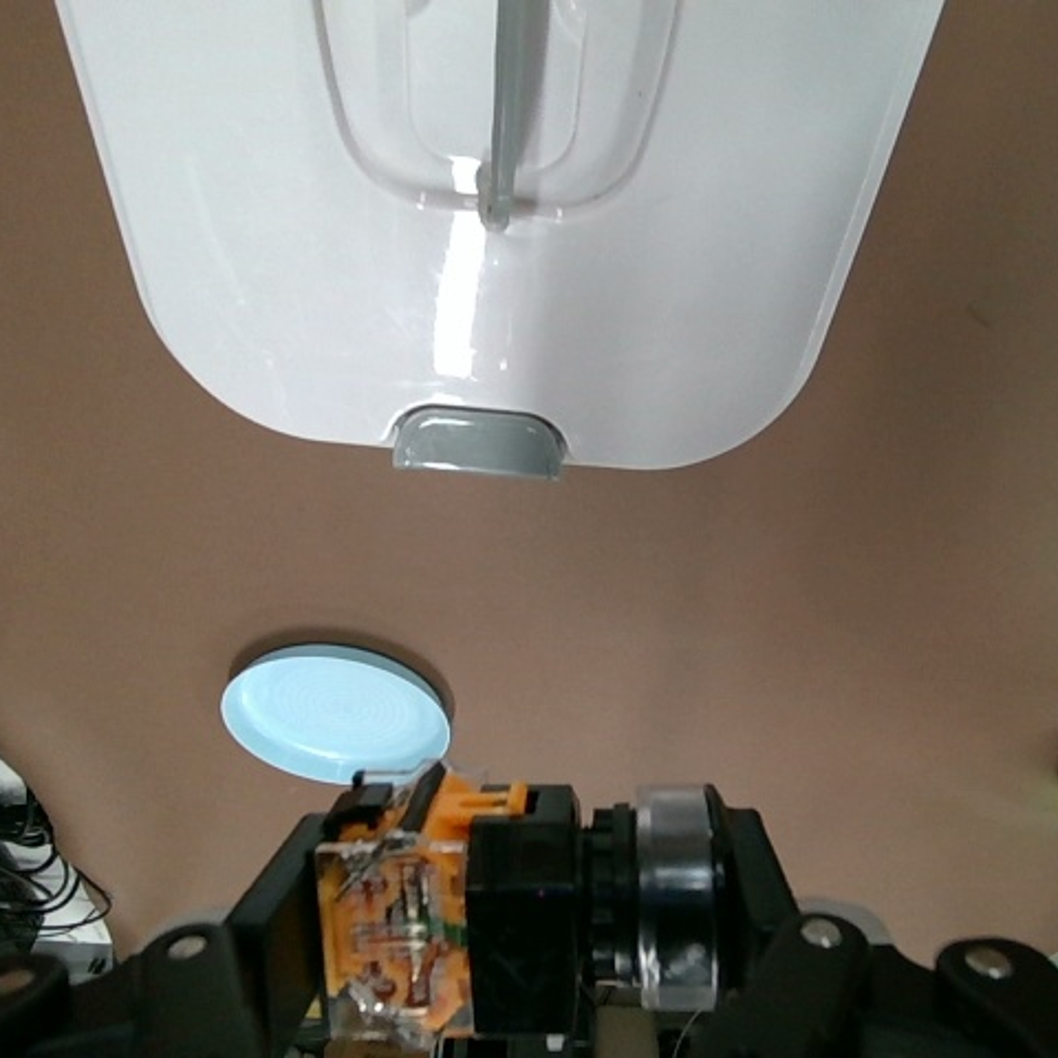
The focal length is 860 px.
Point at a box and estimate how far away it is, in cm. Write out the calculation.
Pixel: (318, 263)
Edges: (122, 238), (860, 238)
Size in the image = 860 - 122 = 738 px
Physical size: about 23.8 cm
Distance = focal length * physical size / size in the image = 860 * 23.8 / 738 = 27.7 cm
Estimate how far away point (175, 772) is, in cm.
79.8
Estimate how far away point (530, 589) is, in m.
0.61
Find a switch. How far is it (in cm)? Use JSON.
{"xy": [481, 907], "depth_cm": 12.7}
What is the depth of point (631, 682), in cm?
68.9
